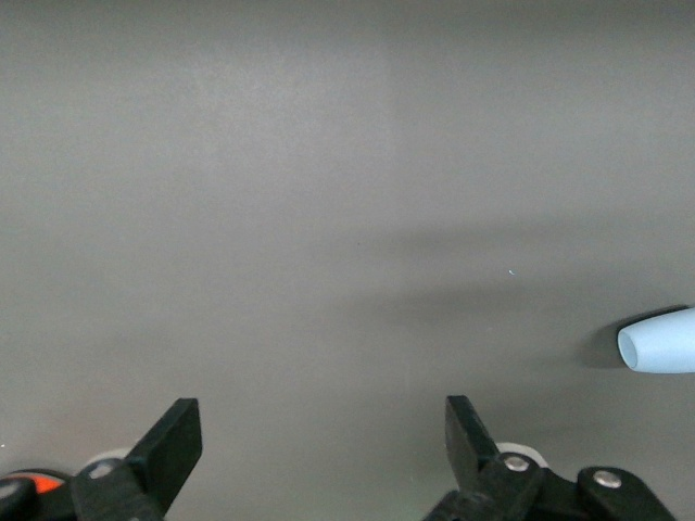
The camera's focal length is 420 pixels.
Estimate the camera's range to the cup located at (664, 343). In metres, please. 0.478
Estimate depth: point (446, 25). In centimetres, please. 45.0
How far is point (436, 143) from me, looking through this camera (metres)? 0.480
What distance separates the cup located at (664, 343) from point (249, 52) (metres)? 0.570
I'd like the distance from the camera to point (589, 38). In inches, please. 17.8
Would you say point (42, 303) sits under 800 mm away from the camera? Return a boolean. true
